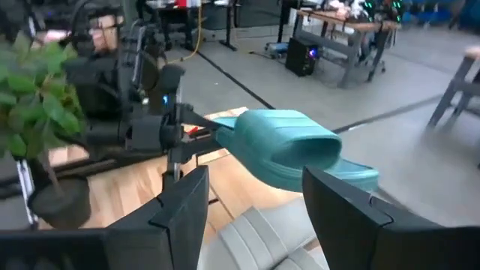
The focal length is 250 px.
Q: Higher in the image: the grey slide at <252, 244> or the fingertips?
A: The fingertips.
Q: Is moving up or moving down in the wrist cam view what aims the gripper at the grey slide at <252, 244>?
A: Down.
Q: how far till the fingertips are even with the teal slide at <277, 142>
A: 13.0 centimetres.
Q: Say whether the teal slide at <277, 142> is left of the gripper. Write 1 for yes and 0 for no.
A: 0
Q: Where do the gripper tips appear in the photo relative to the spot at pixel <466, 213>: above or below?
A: Above.
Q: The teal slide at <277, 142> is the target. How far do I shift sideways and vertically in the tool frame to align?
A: Right 2.9 centimetres, down 3.9 centimetres.
